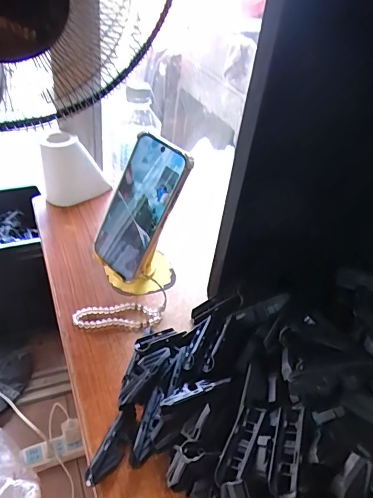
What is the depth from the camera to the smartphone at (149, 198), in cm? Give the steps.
Edges: (169, 143), (110, 270)
Physical size across the view ≈ 16.6 cm
Size in pixels = √((169 - 110)² + (270 - 143)²) = 140 px
Focal length ≈ 400 px
Depth = focal length · physical size / size in pixels = 400 · 16.6 / 140 = 47.4 cm
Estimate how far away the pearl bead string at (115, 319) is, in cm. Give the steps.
Edges: (71, 316), (162, 316)
Physical size across the view ≈ 10.9 cm
Size in pixels = 162 - 71 = 91 px
Depth = focal length · physical size / size in pixels = 400 · 10.9 / 91 = 47.9 cm
